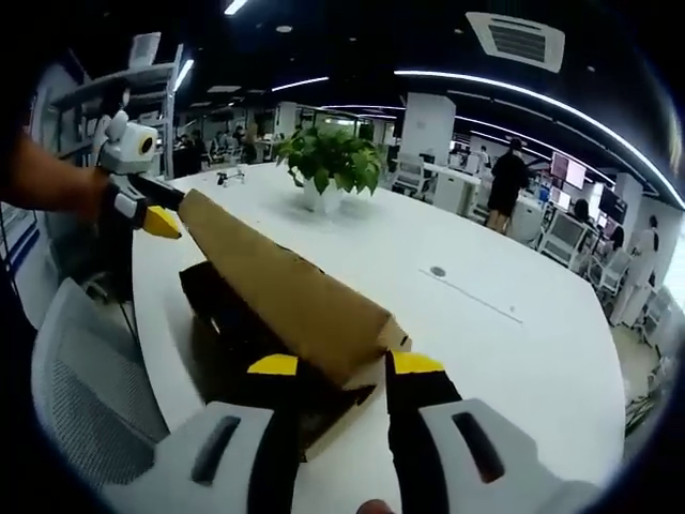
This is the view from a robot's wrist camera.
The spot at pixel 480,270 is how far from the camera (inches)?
21.4 in
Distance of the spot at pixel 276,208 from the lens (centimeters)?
77.8 cm
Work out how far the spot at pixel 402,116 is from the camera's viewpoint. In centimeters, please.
517.0 cm
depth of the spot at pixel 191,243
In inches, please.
20.0 in
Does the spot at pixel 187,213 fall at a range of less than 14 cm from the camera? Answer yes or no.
no
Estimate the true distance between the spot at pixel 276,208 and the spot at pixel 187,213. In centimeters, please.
57.2 cm
